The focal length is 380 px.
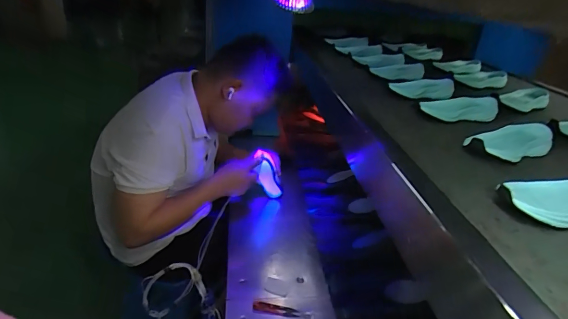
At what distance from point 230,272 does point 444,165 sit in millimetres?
560

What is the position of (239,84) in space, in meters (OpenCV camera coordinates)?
(-0.111, -0.185, 0.923)

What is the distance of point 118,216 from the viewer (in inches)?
36.52

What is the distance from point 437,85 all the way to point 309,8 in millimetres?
364

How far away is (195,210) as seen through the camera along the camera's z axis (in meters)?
1.00

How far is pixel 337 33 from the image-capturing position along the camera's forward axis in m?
1.58

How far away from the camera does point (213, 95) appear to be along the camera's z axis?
3.125ft

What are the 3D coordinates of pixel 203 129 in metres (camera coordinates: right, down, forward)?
(-0.204, -0.075, 0.955)

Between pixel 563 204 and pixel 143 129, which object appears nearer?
pixel 563 204

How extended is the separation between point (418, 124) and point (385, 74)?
360mm

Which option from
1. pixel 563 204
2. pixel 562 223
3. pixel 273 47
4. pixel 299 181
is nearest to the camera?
pixel 562 223

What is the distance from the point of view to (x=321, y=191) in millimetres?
1335

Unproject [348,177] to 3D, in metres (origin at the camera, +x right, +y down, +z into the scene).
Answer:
(0.234, 0.064, 1.367)

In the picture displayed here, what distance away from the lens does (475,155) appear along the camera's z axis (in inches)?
23.26

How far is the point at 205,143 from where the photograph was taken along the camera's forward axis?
3.311 feet

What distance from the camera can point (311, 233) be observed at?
42.46 inches

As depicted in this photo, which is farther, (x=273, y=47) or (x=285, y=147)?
(x=285, y=147)

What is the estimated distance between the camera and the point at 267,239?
3.425 ft

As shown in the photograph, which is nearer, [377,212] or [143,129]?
[143,129]

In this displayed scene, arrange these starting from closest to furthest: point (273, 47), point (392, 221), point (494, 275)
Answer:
point (494, 275)
point (273, 47)
point (392, 221)

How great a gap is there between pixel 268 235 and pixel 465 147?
0.61 meters

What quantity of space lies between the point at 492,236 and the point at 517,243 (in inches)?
0.95

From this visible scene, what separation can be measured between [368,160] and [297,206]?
296 mm
